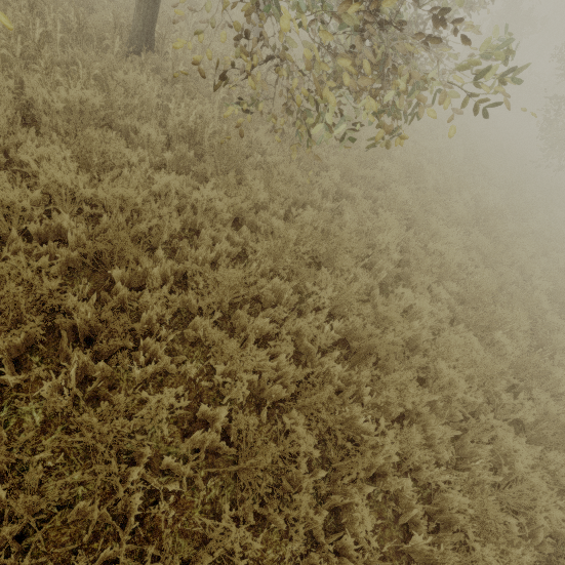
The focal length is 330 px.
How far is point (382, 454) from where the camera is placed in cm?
339

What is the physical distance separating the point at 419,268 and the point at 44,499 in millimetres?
6157

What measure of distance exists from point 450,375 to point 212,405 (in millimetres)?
2965

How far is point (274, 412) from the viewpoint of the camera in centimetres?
350

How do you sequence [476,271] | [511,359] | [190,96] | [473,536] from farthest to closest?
[476,271] → [190,96] → [511,359] → [473,536]

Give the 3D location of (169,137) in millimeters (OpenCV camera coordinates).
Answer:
(-2052, -2629, 5962)

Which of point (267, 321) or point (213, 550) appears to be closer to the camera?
point (213, 550)

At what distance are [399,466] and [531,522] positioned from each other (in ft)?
5.60

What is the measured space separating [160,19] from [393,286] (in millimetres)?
8313

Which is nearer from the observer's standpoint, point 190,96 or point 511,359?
point 511,359

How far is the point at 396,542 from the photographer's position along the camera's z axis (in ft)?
10.5

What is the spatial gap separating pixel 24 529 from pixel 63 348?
4.16 feet

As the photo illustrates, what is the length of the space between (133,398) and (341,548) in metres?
2.27

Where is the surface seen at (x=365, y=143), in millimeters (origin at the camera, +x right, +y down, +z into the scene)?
(2356, -3957, 9311)

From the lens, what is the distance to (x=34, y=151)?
11.5 feet

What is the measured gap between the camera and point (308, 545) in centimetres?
287

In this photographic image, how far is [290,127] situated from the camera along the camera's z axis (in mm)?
7195

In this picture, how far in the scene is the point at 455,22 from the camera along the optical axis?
3.78 metres

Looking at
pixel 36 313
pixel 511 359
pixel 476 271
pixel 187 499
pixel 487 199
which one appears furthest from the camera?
pixel 487 199

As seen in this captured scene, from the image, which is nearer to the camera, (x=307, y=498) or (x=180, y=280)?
(x=307, y=498)

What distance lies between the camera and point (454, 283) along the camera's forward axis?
6150 mm

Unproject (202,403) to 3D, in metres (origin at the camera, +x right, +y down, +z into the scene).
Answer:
(-0.74, 1.12, 3.05)

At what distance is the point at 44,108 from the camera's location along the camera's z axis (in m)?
4.43
